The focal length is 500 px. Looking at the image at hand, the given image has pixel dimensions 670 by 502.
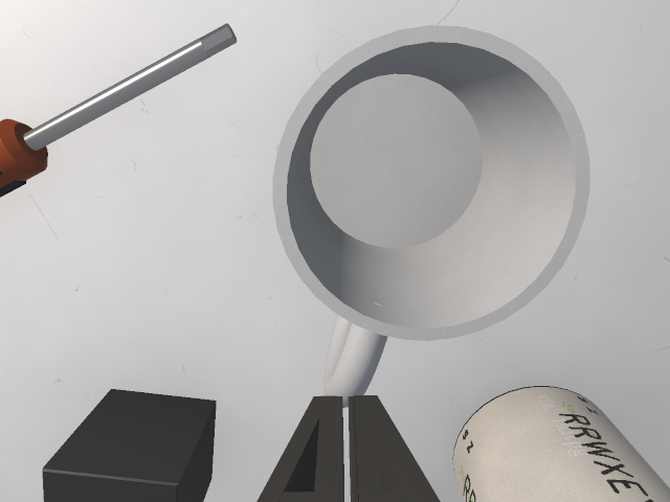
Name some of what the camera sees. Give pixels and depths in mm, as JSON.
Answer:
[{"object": "screwdriver", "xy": [30, 143], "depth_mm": 165}, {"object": "mug", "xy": [427, 190], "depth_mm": 176}, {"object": "block", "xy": [136, 452], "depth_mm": 168}]

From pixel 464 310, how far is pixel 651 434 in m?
0.14

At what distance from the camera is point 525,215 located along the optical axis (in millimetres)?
128

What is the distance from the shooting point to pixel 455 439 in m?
0.21

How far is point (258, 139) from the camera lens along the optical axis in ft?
0.58

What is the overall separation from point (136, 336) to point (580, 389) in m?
0.18

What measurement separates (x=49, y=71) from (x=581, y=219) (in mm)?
174

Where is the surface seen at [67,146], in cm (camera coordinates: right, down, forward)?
(-9.6, -3.7, 17.8)

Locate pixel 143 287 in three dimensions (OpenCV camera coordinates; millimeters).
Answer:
(-74, 14, 191)

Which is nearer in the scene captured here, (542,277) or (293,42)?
(542,277)

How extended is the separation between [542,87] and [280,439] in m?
0.17

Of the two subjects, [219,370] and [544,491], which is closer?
[544,491]

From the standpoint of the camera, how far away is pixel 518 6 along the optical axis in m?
0.16

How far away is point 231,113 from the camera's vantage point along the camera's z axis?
0.17 metres

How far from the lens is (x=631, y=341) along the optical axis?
0.19m

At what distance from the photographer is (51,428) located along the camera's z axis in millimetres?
209

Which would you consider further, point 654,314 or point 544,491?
point 654,314

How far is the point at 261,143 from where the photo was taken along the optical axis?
0.18 m
